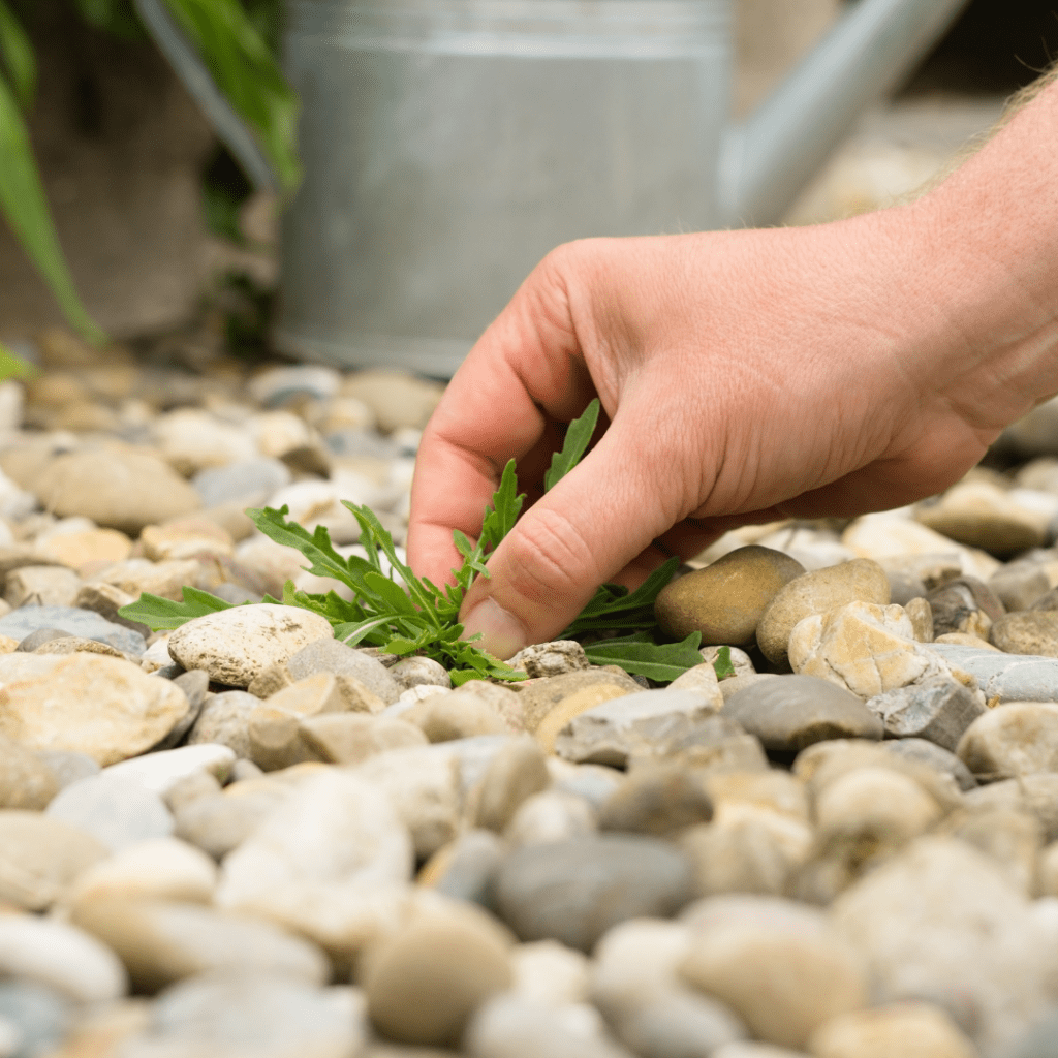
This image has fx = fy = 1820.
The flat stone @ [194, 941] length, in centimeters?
approximately 4.6 centimeters
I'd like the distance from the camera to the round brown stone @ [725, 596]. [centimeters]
approximately 48.1 centimeters
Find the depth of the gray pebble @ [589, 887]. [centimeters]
approximately 33.7 centimeters
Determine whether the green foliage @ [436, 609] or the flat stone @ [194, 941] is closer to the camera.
the flat stone
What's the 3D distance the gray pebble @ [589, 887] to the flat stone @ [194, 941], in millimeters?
approximately 72 millimeters
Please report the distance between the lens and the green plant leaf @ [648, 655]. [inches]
approximately 18.6 inches
